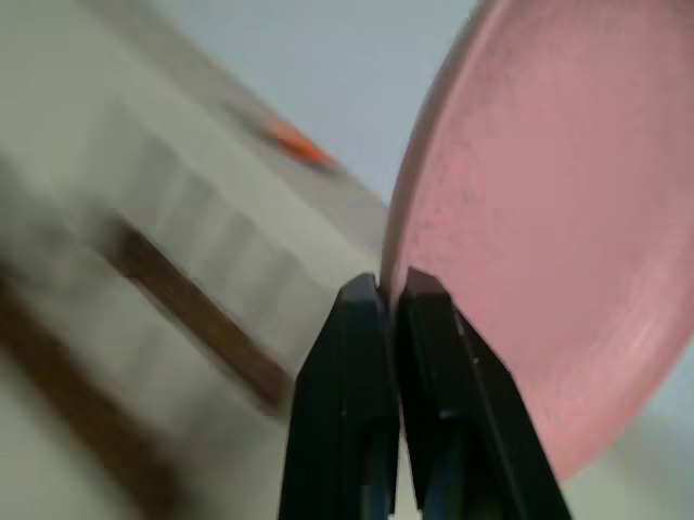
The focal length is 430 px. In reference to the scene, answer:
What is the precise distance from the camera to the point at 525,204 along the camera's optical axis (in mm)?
126

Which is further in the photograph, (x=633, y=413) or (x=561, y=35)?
(x=633, y=413)

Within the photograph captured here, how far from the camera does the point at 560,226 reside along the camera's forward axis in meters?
0.140

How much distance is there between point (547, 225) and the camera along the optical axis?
0.443ft

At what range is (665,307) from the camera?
0.604ft

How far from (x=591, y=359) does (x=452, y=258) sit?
0.102 m

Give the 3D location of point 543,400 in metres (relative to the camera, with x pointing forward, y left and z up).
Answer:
(0.160, -0.076, -0.053)

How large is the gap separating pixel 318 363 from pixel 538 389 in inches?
4.82

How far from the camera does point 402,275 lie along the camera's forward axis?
79 millimetres

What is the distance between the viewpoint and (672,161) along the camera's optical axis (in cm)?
16.3

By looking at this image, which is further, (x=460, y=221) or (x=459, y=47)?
(x=460, y=221)

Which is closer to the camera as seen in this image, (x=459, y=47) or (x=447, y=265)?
(x=459, y=47)

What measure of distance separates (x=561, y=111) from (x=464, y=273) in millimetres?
57

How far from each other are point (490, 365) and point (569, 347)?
0.120 meters

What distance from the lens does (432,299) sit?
0.253ft

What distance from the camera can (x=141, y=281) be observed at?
0.316 m

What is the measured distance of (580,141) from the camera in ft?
0.441

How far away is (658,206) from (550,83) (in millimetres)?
90

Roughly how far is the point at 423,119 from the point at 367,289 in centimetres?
3.3

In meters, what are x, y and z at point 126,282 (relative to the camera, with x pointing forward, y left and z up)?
(0.312, 0.157, -0.017)

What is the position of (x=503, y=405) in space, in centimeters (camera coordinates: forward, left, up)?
(6.4, -2.4, -2.2)

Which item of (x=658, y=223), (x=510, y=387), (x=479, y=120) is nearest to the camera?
(x=510, y=387)

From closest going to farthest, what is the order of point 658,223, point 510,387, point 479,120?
point 510,387 < point 479,120 < point 658,223
